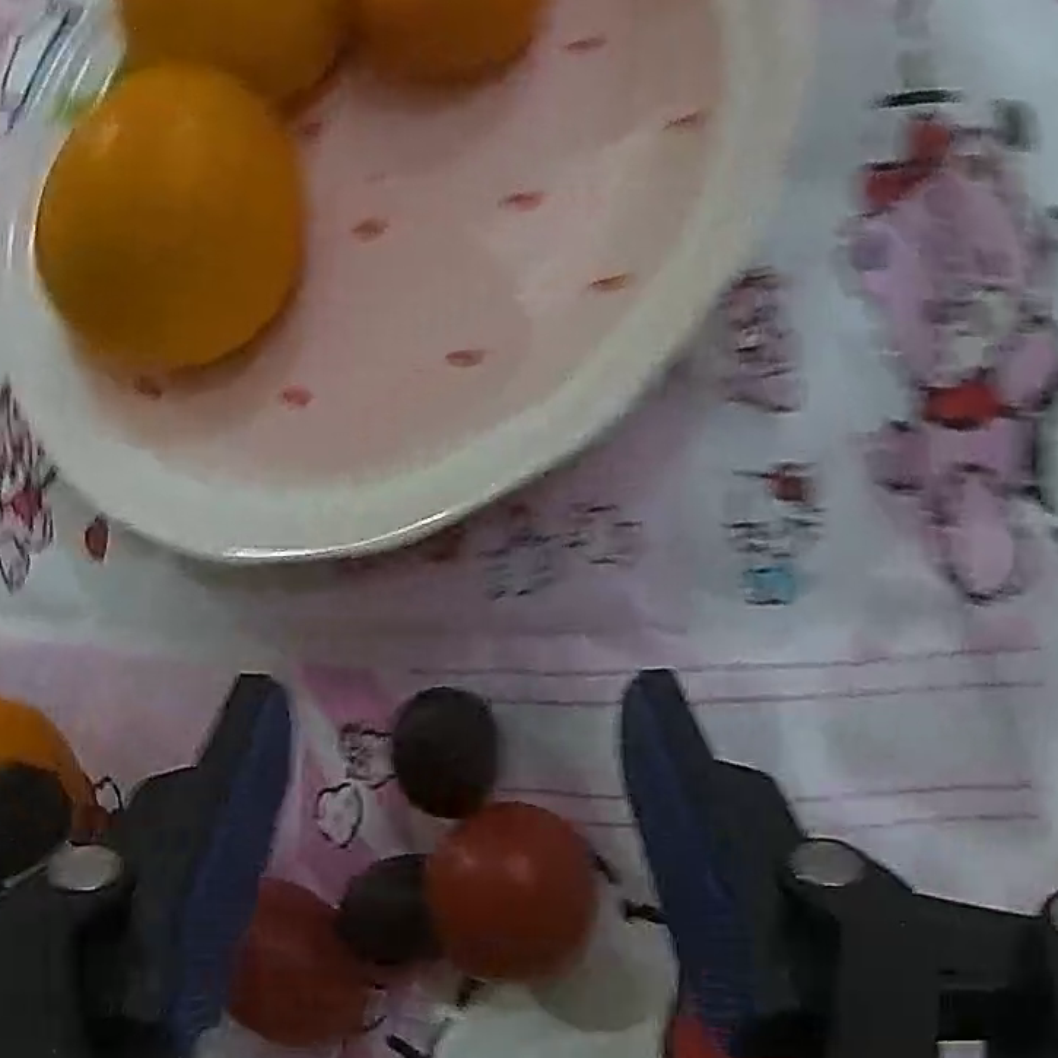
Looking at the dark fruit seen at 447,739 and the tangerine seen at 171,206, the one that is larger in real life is the tangerine.
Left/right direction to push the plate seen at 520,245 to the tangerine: left.
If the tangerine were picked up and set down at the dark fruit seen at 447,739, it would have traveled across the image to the right.
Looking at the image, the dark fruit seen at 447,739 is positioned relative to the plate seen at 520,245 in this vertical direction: down.
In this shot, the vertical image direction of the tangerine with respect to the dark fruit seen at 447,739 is up.
